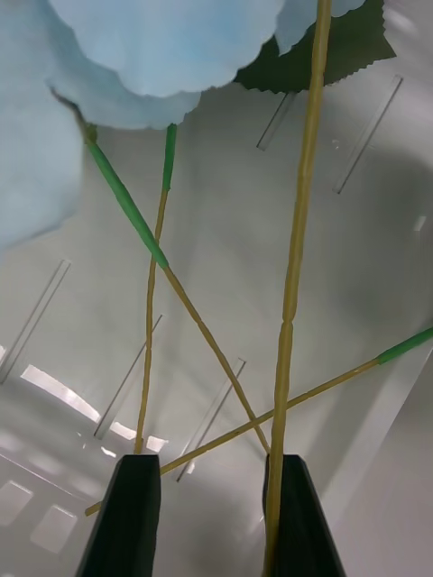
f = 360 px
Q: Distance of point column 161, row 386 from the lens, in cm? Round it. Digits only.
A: 19
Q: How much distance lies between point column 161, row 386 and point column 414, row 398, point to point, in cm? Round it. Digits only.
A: 14
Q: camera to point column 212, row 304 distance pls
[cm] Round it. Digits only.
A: 19
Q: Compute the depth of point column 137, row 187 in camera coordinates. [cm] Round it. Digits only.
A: 19
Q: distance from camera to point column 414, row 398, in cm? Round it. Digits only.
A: 20
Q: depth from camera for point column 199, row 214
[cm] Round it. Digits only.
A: 19
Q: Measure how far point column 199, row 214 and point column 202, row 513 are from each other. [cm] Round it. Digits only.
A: 16
